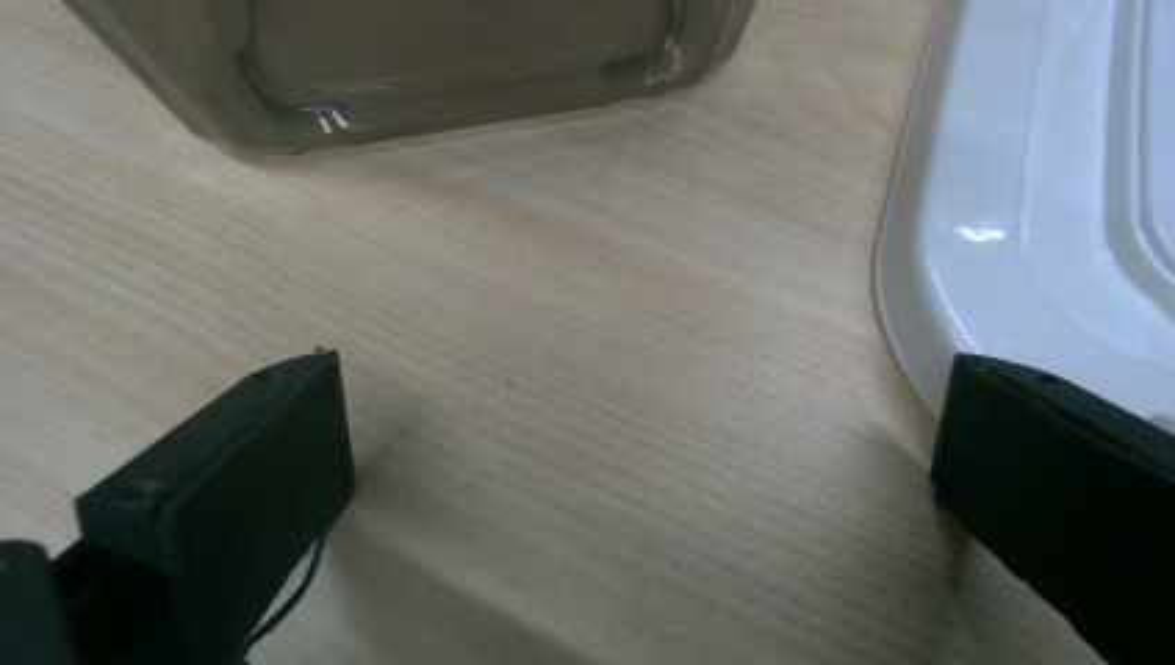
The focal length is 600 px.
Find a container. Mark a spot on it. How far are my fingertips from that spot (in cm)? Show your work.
Where the fingertips would meet: at (634, 367), depth ≈ 11.2 cm
Container: at (286, 76), depth ≈ 10.8 cm
Ahead = object depth − fingertip depth = 10.8 − 11.2 = -0.4 cm
Right of the fingertips ≈ -6.3 cm
Down from the fingertips ≈ -5.3 cm
Straight-line distance = √(ahead² + right² + down²) = √((-0.4)² + (-6.3)² + (-5.3)²) = 8.2 cm
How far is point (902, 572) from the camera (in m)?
0.092
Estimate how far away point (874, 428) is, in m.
0.102
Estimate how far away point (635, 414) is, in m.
0.103
